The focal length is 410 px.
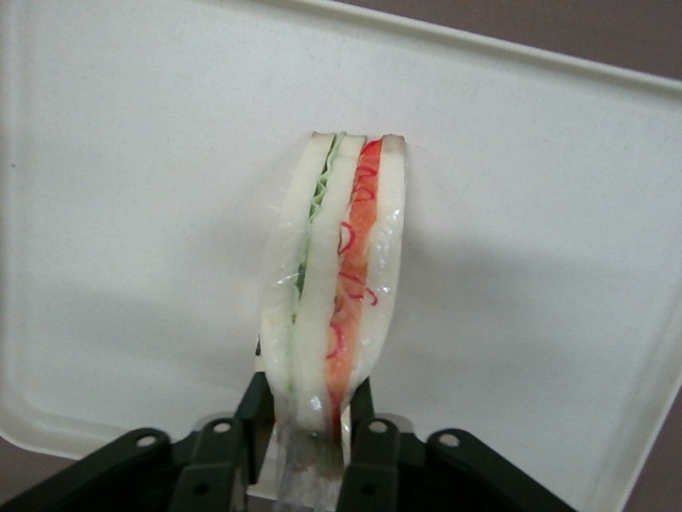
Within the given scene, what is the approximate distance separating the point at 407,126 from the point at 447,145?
22mm

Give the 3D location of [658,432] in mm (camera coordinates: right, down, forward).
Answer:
(182, 99, 238)

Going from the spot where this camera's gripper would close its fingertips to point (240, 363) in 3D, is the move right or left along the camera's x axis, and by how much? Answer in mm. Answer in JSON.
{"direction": "left", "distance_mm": 47}

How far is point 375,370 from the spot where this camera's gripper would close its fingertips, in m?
0.08

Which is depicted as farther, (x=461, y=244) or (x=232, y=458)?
(x=461, y=244)

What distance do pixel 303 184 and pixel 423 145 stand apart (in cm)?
6.8

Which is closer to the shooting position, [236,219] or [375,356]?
[375,356]

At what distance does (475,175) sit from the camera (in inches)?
8.13

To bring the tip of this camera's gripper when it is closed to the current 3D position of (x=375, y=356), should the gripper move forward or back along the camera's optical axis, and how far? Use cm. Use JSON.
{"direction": "back", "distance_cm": 2.2}

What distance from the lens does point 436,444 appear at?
4.24 inches

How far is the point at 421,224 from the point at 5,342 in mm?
244

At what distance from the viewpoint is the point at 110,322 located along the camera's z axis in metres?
0.23

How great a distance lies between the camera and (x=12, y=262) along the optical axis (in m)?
0.23

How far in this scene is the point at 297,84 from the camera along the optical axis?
0.652 feet

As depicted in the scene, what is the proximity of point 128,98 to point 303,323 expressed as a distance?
15.0 cm

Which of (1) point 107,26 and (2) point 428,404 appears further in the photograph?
(2) point 428,404

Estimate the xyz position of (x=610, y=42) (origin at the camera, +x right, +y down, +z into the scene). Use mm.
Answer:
(123, -101, 190)

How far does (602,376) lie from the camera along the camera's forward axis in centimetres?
23.1

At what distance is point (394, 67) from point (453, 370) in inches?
6.39

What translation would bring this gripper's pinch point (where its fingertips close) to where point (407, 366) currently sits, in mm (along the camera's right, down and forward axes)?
(48, 7, 70)

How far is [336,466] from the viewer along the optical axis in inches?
5.55

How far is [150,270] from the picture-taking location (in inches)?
8.83

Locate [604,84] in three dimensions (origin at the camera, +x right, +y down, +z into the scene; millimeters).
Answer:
(123, -84, 194)

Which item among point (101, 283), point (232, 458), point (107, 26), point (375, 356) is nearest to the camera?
point (232, 458)

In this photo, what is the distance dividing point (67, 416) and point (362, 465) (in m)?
0.23

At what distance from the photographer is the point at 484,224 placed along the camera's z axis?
0.21 metres

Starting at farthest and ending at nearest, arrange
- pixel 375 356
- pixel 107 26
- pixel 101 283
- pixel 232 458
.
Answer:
pixel 101 283, pixel 107 26, pixel 375 356, pixel 232 458
